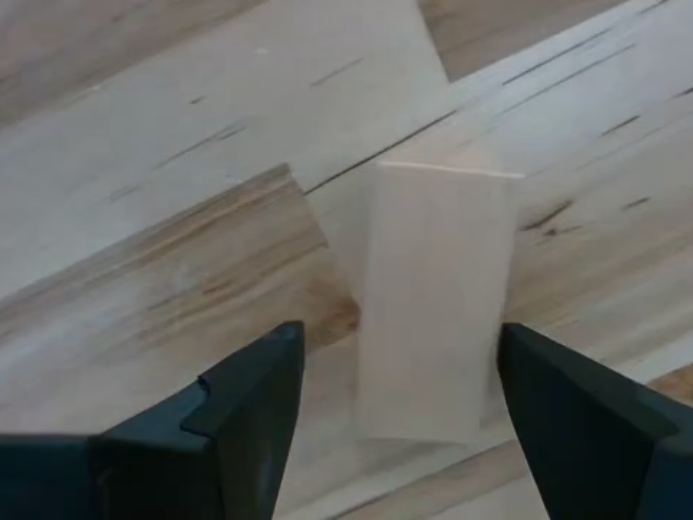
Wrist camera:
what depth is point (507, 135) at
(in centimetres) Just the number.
10.5
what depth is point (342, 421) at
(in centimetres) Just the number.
11.9
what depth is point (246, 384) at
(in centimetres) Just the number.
7.4
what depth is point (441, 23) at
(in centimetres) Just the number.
10.0
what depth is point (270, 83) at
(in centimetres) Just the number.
10.3
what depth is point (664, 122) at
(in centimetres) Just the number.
10.4
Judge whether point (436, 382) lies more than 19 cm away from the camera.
Nope.
